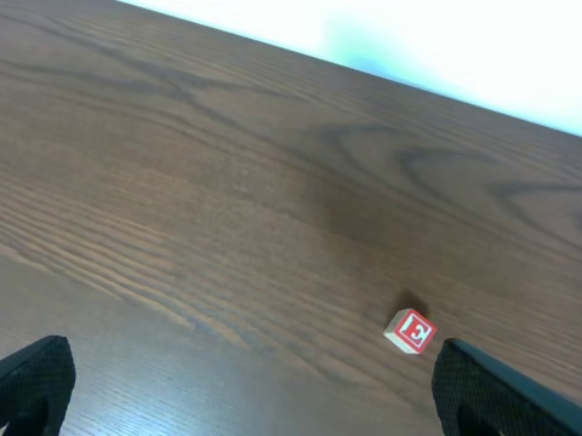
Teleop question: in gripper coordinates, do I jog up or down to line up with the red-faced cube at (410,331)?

down

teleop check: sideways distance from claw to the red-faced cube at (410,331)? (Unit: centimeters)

14.7 centimeters to the right

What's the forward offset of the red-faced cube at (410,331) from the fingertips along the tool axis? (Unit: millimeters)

207 millimeters

